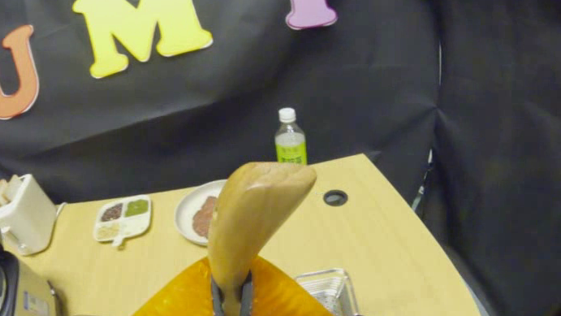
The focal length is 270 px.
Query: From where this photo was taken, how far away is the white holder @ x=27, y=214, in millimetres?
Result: Roughly 390 mm.
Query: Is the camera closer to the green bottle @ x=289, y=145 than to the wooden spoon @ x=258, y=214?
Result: No.
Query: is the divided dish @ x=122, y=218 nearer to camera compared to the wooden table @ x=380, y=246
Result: No.
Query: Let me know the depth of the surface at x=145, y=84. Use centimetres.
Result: Roughly 61.5 cm.
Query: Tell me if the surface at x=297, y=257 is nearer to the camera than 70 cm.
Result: Yes.
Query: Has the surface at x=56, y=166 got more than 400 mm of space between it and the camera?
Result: Yes.
